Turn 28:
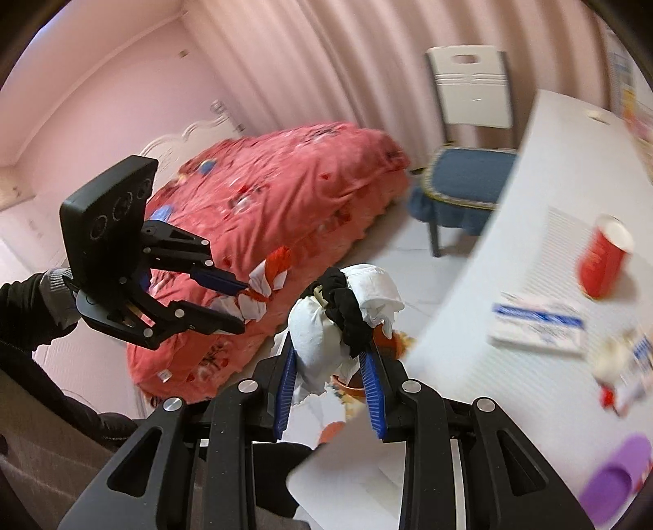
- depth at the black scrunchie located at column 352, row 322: 9.9 cm.
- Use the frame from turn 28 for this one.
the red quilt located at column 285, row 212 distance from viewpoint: 100.1 cm.
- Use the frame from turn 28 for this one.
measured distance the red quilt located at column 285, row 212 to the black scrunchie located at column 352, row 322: 96.0 cm.
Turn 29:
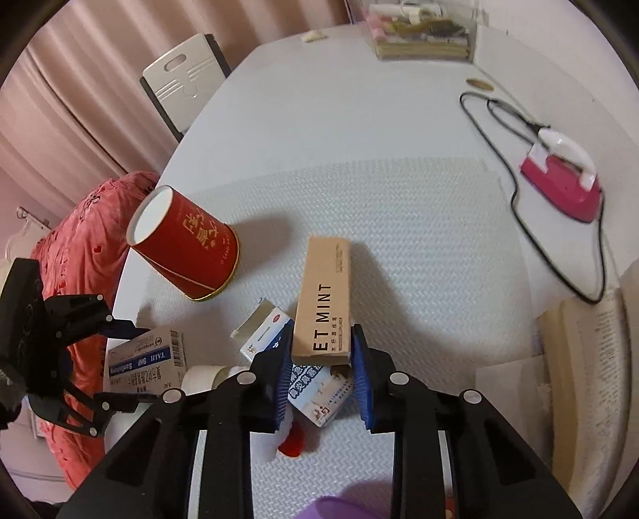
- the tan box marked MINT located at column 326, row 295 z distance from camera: 12.7 cm.
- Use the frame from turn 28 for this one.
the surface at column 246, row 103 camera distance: 219.5 cm.
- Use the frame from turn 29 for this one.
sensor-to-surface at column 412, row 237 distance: 17.1 cm.
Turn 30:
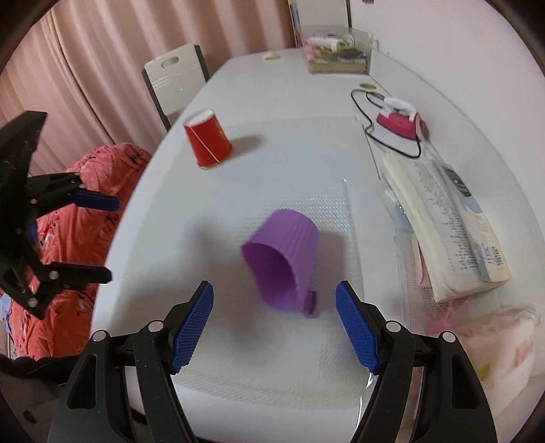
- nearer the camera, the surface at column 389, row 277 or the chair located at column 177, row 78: The surface at column 389, row 277.
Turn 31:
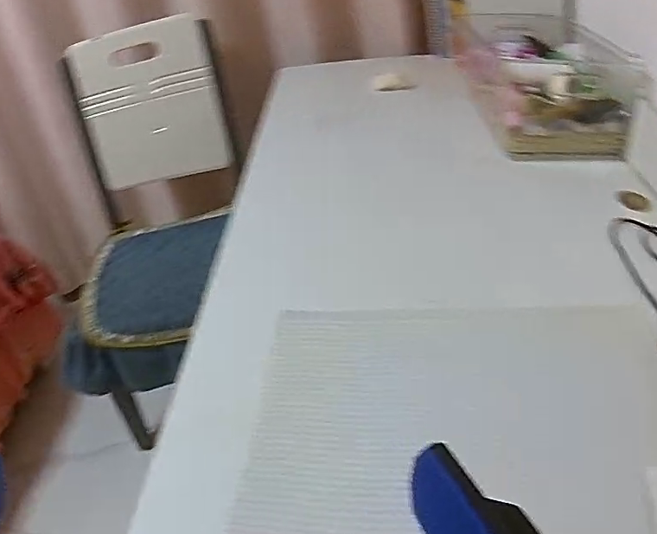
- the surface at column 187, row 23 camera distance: 108.6 cm.
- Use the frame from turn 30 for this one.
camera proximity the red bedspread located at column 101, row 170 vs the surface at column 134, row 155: The red bedspread located at column 101, row 170.
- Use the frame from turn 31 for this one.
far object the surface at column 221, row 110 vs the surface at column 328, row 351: The surface at column 221, row 110.
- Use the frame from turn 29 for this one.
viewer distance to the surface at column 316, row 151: 23.8 cm.
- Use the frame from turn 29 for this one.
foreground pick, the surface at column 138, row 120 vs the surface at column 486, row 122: The surface at column 486, row 122.
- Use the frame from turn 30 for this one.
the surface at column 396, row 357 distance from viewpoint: 5.5 cm.
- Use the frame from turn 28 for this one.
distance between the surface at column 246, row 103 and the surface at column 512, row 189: 283.3 cm.
